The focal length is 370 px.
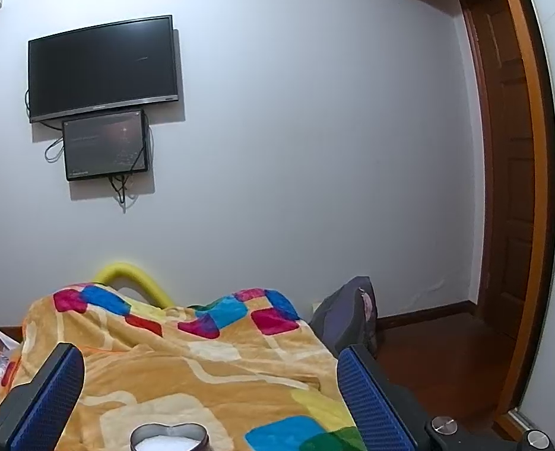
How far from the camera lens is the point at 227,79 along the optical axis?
1621 millimetres

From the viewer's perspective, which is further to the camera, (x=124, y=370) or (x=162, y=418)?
(x=124, y=370)

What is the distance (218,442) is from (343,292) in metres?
1.345

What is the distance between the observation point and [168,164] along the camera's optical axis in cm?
161.4

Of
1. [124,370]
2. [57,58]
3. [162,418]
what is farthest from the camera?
[57,58]

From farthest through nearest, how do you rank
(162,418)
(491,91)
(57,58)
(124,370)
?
(491,91) > (57,58) > (124,370) > (162,418)

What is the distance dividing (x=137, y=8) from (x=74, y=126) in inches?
26.46

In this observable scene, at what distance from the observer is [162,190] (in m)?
1.625

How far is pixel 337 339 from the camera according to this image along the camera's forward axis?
1.571 meters

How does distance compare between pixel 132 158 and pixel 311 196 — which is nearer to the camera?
pixel 132 158

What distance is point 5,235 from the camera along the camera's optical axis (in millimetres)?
1460

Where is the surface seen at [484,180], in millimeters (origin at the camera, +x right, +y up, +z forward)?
(1247, 285, 1936)

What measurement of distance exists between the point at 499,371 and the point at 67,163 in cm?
225.9

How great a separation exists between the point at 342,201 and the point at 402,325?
84.5 cm

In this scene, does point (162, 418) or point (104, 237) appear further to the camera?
point (104, 237)

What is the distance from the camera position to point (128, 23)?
1412 mm

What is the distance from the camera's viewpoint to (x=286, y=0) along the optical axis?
1630 mm

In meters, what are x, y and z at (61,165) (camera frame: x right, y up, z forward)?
(-0.997, 0.303, 1.494)

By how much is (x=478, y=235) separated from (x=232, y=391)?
6.569ft

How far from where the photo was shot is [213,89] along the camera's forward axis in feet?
5.297

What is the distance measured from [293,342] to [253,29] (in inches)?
57.03

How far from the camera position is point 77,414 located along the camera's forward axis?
17.29 inches

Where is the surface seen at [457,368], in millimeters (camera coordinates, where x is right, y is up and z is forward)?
(912, -657, 1542)
